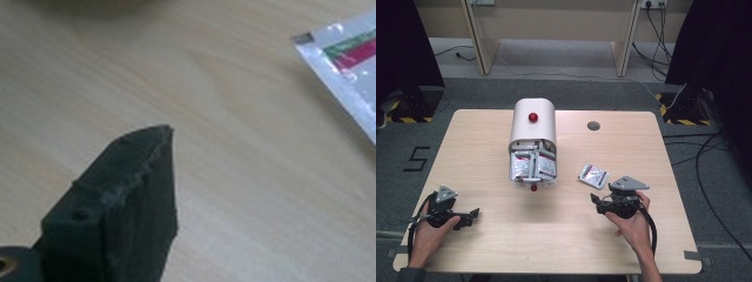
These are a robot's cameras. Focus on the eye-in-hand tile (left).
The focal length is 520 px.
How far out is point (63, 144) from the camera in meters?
0.205

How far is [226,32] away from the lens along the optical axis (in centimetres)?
22.5

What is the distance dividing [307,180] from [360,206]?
20mm

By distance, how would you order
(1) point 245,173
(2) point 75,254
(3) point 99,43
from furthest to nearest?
(3) point 99,43, (1) point 245,173, (2) point 75,254

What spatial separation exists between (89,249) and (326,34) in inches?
6.01

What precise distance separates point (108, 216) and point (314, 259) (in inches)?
4.00

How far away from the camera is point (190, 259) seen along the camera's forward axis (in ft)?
0.548

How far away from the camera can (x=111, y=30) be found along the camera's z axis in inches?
9.42

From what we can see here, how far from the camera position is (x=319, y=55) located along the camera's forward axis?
191 mm

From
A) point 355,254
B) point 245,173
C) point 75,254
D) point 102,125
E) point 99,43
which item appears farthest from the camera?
point 99,43

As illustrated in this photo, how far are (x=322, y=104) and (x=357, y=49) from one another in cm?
2.5

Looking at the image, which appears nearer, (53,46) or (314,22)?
(314,22)

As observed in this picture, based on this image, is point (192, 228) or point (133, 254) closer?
point (133, 254)

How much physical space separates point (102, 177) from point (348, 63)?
0.132 m

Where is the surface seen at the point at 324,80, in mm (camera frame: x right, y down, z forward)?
(50, -22, 184)

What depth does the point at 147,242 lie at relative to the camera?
85mm

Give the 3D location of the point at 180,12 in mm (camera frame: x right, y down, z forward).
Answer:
(-3, -58, 238)

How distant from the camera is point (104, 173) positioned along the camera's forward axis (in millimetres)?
84

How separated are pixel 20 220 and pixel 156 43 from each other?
0.090 m

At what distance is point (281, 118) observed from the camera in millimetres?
192

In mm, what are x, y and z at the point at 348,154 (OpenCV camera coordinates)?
(56, 5, 177)

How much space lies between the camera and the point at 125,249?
0.076m
